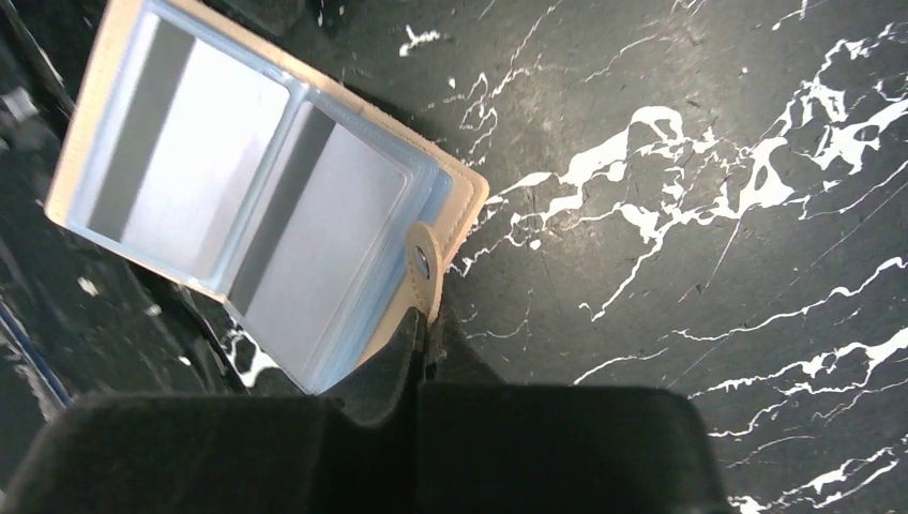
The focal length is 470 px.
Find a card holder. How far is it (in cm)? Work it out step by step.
Pixel: (238, 176)
Endpoints: (187, 285), (321, 74)
Size in the image = √((321 − 187)² + (285 − 74)²) = 250 px
Physical size ≈ 10.1 cm
Depth = focal length × physical size / size in the image = 470 × 10.1 / 250 = 19.0 cm
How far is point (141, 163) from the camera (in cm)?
17.5
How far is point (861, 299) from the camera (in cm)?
20.2
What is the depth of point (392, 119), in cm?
16.7
